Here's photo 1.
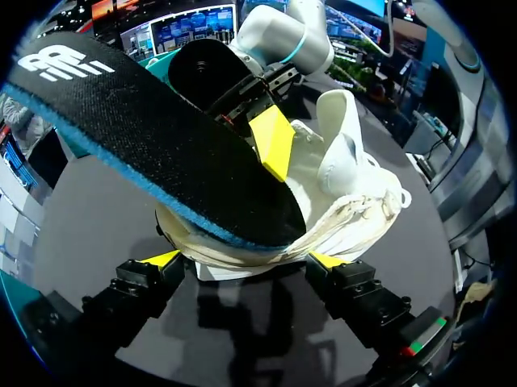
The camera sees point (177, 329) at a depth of 13 cm.
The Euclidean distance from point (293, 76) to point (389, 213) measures 17 cm.
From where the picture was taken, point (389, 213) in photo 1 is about 14 cm away.
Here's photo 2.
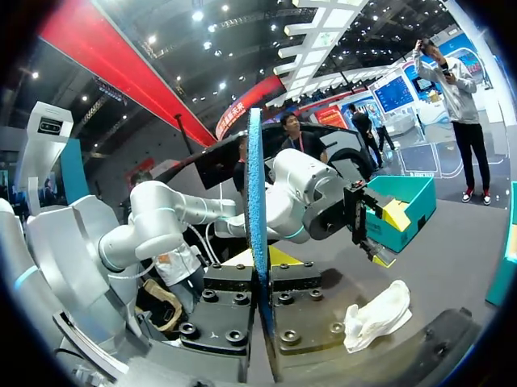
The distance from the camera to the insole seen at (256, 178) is 10 cm.
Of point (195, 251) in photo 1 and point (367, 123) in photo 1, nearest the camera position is point (195, 251) in photo 1.
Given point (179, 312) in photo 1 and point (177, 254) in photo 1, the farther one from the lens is point (179, 312) in photo 1.
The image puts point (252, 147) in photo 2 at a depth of 10 cm.
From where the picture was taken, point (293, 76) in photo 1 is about 13 cm away.
